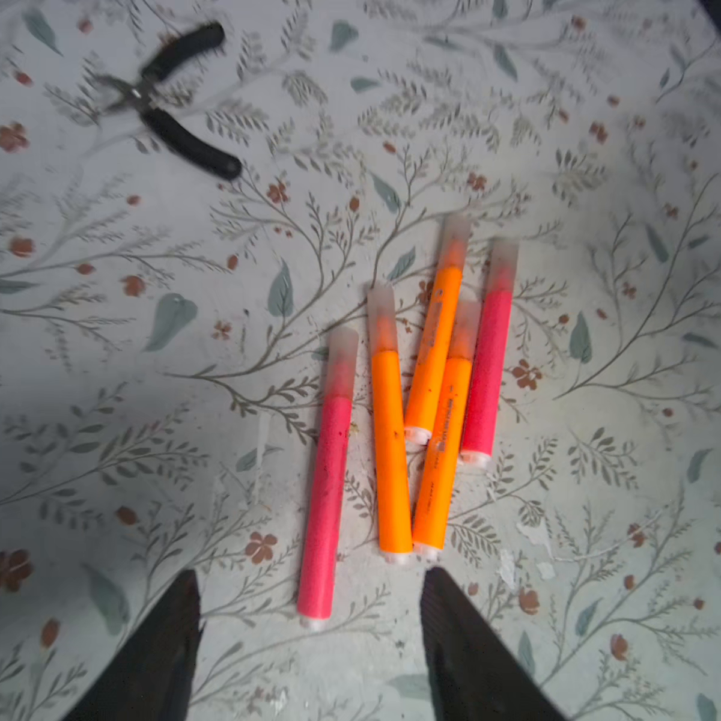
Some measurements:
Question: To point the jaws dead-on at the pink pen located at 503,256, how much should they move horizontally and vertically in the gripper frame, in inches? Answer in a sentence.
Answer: To center the pink pen located at 503,256 on the tool axis, the gripper moves 4.8in to the right and 1.1in up.

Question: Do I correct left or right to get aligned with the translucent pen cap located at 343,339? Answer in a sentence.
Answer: To center on the translucent pen cap located at 343,339, the arm must translate right.

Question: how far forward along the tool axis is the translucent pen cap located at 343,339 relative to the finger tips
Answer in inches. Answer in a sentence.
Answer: Measured along the approach axis, the fingertips are short of the translucent pen cap located at 343,339 by 5.6in.

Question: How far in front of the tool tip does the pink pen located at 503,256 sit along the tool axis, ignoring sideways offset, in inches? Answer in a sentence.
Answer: Along the tool axis, the pink pen located at 503,256 sits beyond the tool tip by 7.4in.

